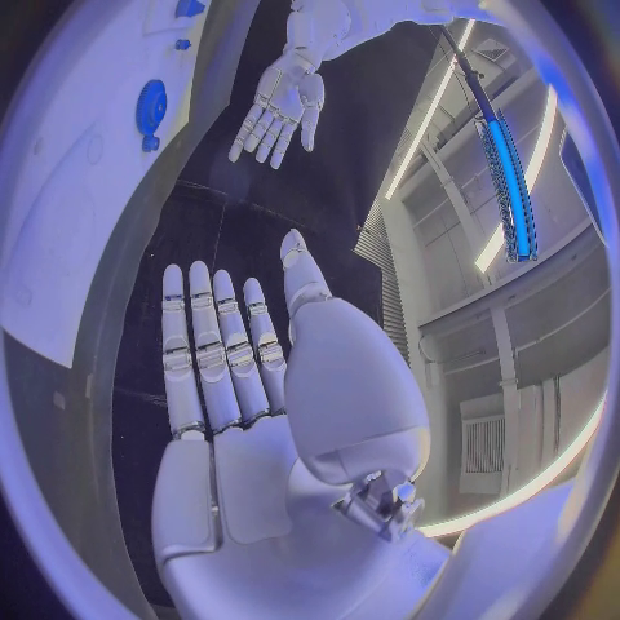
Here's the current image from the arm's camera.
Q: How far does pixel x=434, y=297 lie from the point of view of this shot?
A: Approximately 1922 mm.
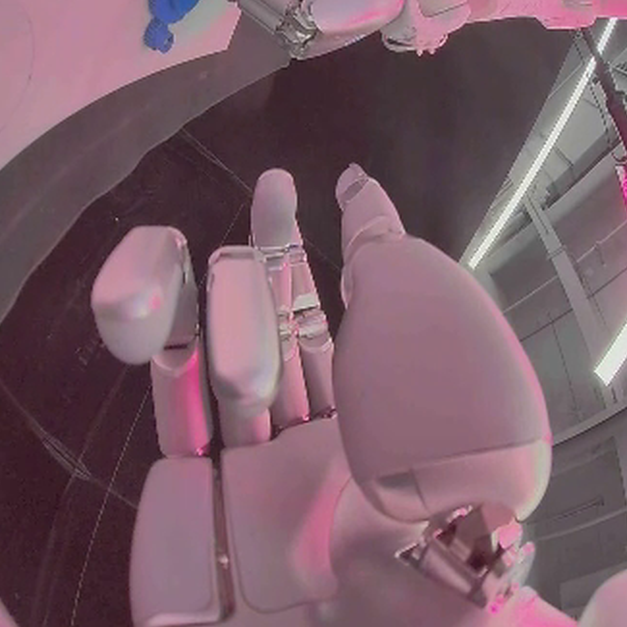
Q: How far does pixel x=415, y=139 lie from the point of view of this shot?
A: Approximately 817 mm.
